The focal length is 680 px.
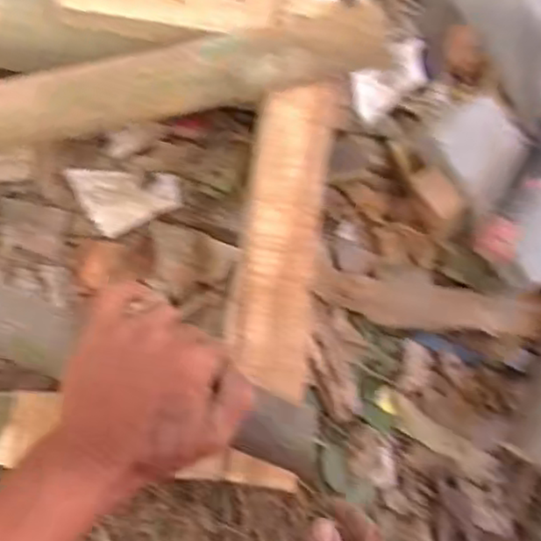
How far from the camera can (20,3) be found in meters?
0.591

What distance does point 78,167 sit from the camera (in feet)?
2.340

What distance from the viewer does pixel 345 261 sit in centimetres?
74.2

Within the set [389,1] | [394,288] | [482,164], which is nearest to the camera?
[482,164]

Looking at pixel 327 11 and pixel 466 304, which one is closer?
pixel 327 11

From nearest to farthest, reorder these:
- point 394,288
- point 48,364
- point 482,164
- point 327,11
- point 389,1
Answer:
point 48,364
point 327,11
point 482,164
point 394,288
point 389,1

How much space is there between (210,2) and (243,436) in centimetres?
35.5

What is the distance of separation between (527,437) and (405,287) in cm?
18.8

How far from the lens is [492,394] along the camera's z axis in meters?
0.732

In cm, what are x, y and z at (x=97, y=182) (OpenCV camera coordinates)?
(-18.3, -9.3, 70.7)

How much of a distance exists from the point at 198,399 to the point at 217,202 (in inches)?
13.42

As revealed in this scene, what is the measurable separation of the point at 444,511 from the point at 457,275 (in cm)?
24.2

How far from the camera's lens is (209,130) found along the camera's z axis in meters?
0.749

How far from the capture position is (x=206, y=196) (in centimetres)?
72.8

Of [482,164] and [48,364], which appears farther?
[482,164]

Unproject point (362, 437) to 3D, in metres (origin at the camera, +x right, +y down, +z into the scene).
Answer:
(0.091, 0.167, 0.690)

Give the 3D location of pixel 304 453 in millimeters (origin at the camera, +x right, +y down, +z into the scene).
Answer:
(22, 122, 456)

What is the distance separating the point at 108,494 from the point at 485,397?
46.2 centimetres

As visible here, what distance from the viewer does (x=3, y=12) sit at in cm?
59.3

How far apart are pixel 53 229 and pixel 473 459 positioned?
49.8 centimetres

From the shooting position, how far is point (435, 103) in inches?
31.09

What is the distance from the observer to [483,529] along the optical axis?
2.247 feet

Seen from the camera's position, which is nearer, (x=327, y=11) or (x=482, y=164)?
(x=327, y=11)
